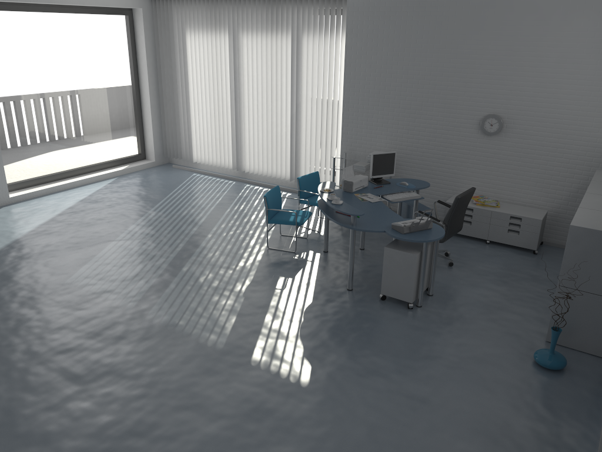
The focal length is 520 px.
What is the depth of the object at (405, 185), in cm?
684.6
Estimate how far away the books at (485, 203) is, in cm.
704.2
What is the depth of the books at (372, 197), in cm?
629.2
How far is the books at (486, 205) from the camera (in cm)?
704.1
